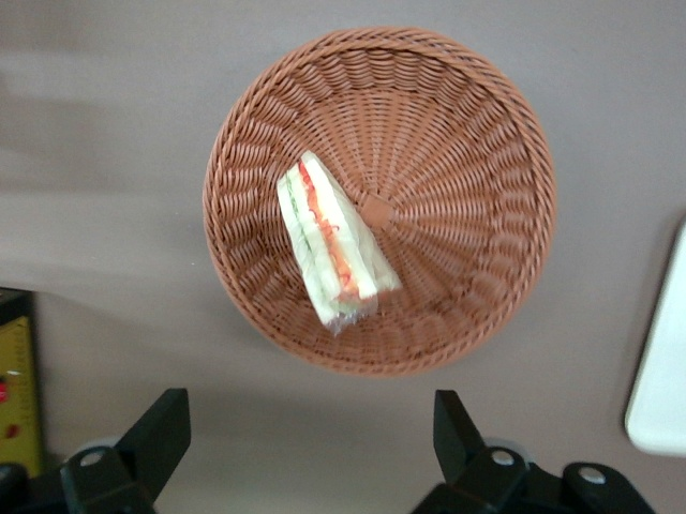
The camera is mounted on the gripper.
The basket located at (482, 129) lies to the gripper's right.
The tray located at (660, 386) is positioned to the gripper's right.
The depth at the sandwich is 306 millimetres.
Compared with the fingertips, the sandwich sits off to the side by 4 millimetres to the right.
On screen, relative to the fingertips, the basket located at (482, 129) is higher.
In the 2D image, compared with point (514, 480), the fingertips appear higher.
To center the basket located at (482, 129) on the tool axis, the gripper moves 129 millimetres to the right and 132 millimetres up.
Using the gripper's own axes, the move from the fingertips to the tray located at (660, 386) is 343 millimetres to the right, 120 millimetres down and 251 millimetres forward.
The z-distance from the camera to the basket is 351 millimetres.
